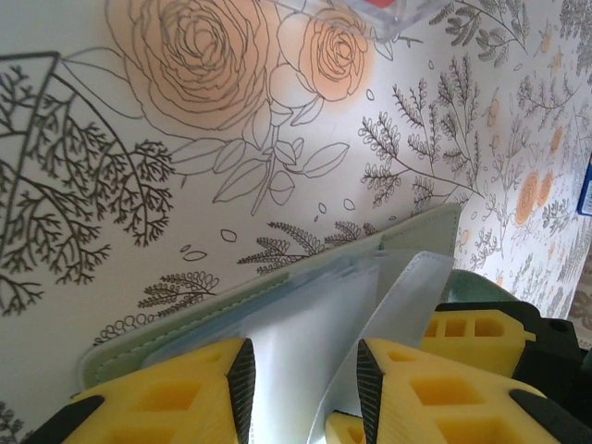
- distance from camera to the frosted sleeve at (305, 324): 0.12 meters
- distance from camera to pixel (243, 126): 0.09 meters
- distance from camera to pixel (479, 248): 0.22 meters
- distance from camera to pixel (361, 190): 0.13 meters
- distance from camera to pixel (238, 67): 0.08 meters
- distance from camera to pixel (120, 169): 0.07 meters
